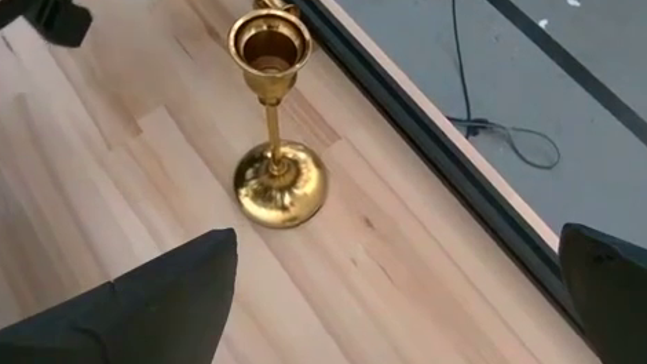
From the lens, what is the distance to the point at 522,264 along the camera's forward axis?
0.991ft

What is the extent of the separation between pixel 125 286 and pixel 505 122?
141.4 centimetres

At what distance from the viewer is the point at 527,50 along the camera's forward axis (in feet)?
4.746

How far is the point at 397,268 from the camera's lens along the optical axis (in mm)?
306

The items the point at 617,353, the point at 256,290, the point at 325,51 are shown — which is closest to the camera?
the point at 617,353

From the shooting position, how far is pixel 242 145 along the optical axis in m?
0.340

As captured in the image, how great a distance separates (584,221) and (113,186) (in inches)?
50.13

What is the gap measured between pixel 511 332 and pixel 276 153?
0.643 ft

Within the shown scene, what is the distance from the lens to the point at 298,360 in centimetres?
28.4

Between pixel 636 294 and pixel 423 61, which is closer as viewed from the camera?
pixel 636 294

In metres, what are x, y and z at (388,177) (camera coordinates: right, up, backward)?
(0.050, 0.004, -0.331)

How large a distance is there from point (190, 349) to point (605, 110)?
1.604m

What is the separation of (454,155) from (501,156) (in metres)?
1.070

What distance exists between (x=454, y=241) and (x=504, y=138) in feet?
3.673

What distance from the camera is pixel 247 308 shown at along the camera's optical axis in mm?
296

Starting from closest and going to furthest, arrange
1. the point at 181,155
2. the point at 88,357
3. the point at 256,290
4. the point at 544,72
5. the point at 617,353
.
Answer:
the point at 88,357, the point at 617,353, the point at 256,290, the point at 181,155, the point at 544,72

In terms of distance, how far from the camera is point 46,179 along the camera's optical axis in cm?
32.8

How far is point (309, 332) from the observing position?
290 mm

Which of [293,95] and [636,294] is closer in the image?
[636,294]

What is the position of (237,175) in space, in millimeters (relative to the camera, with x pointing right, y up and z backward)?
(-61, 5, -325)

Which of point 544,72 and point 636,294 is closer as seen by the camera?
point 636,294

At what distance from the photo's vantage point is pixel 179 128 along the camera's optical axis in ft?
1.131

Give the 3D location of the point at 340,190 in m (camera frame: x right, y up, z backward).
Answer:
(0.013, -0.006, -0.327)
